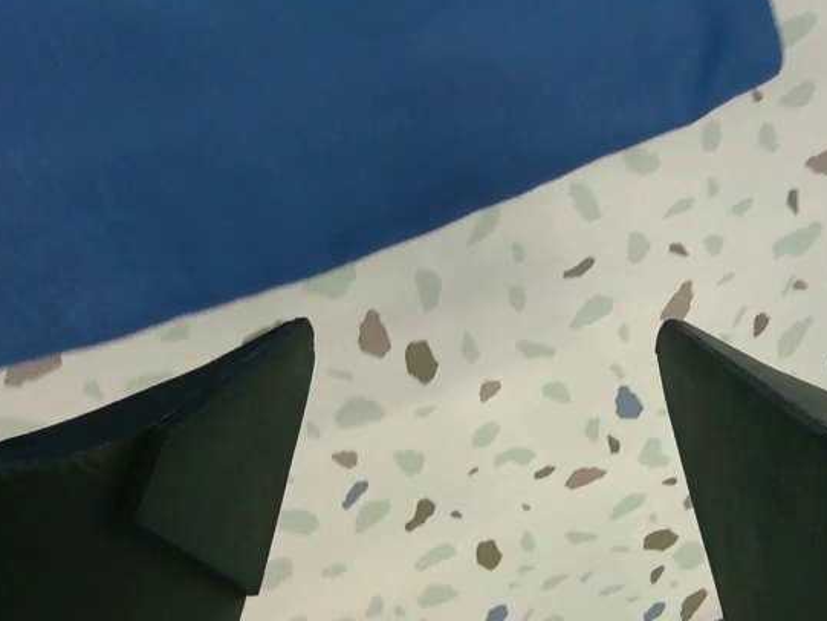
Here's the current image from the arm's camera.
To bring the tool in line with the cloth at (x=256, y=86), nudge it left.
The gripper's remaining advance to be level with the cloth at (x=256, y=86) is 3.2 inches.
